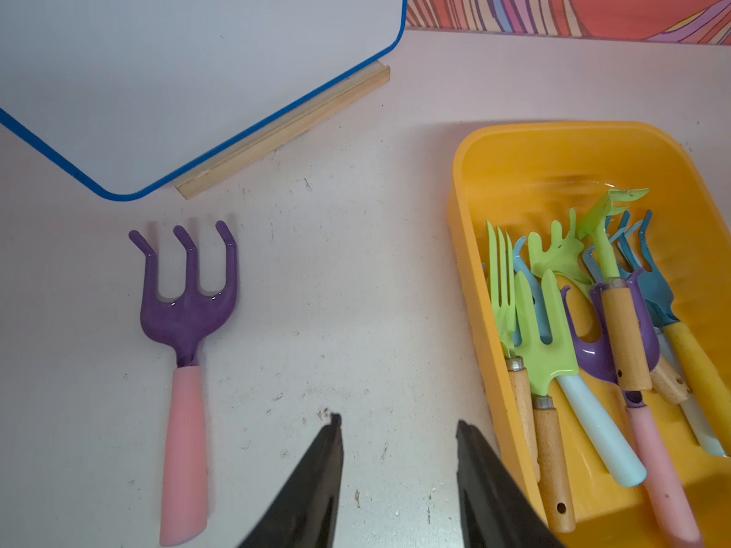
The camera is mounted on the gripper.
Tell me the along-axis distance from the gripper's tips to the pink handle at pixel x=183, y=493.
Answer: The pink handle at pixel x=183, y=493: 2.1 inches.
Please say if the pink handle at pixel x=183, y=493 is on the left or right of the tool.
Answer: Left!
